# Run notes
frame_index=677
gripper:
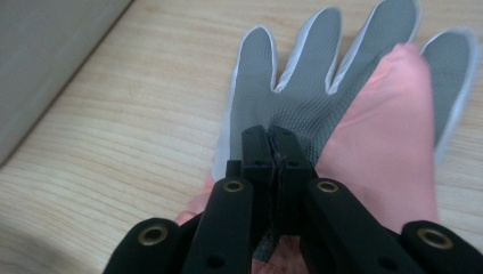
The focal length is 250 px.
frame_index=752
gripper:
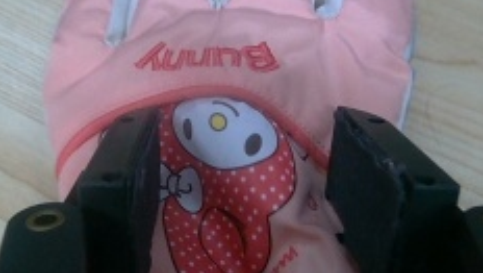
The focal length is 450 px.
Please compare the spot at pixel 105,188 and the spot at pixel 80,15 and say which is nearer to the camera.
That would be the spot at pixel 105,188.
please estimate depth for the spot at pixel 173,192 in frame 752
That's 9cm.
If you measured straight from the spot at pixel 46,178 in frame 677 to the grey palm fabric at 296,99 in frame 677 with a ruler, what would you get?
Looks like 17cm.
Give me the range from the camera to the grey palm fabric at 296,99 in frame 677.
Estimated at 14cm.
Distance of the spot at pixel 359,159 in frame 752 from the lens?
Roughly 9cm.
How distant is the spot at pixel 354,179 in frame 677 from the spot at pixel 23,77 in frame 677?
approx 21cm
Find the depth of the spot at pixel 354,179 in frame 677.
Depth: 11cm.
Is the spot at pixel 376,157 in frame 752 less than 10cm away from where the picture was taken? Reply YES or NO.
YES.
